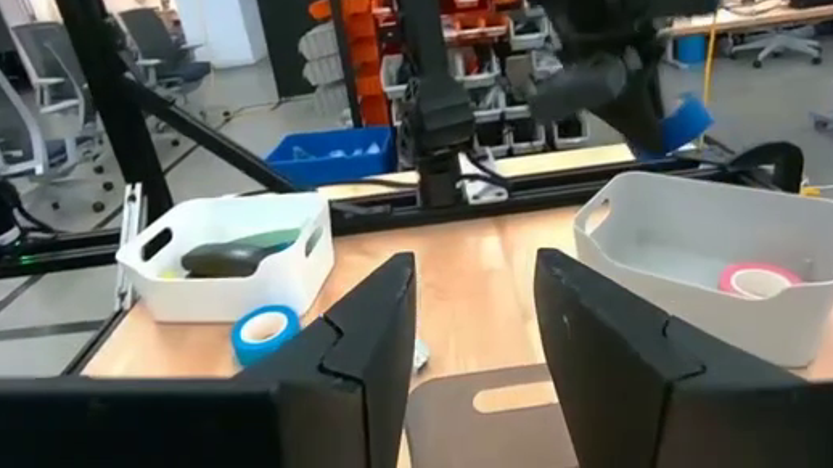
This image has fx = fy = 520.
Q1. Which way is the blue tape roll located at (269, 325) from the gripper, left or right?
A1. left

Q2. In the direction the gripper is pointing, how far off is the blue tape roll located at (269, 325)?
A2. about 30.5 cm

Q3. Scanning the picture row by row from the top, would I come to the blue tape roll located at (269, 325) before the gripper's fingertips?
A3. no

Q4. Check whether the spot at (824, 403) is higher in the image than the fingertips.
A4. no

